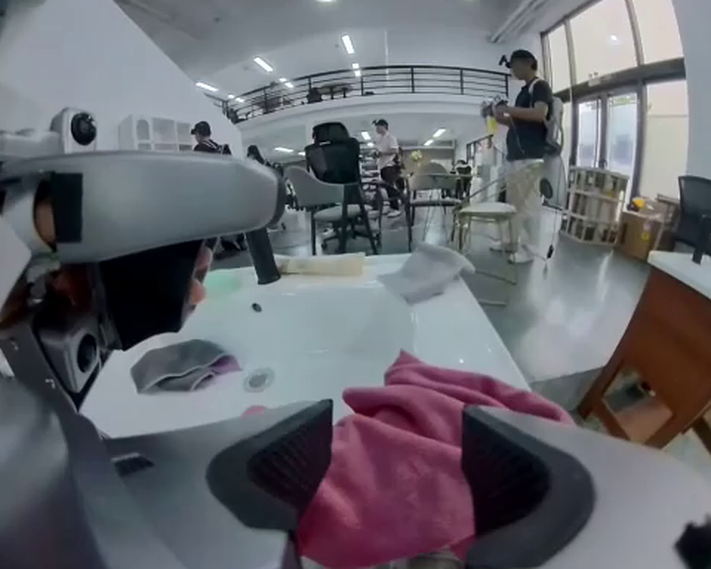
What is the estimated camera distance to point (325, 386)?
331 mm

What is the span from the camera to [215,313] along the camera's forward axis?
0.412m

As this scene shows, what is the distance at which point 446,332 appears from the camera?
214mm

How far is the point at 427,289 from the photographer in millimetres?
289

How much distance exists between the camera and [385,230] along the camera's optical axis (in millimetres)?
2778

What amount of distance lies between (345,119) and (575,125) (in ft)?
16.444

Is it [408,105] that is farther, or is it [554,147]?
[408,105]

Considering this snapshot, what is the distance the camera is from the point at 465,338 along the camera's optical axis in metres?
0.199

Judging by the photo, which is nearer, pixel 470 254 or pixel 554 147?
pixel 554 147

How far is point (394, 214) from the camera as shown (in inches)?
148.79

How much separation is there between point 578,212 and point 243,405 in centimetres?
327.9

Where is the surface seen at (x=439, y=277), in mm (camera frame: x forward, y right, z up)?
(300, 118, 10)

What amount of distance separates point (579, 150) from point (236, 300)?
17.697 ft

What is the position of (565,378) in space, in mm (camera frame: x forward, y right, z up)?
(550, 747, -344)

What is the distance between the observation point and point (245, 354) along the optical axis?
0.402 m

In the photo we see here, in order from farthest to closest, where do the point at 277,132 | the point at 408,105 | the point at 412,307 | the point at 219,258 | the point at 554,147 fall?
the point at 277,132 → the point at 408,105 → the point at 219,258 → the point at 554,147 → the point at 412,307

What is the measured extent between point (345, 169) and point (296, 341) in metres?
1.716

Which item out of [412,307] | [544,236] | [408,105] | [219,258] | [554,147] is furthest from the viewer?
[408,105]

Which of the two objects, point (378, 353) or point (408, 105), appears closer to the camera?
point (378, 353)

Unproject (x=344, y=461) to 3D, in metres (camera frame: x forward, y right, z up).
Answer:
(0.115, -0.011, -0.107)

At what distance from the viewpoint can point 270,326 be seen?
1.311 ft

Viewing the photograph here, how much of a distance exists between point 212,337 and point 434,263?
440mm

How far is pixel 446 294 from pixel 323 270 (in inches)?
8.85
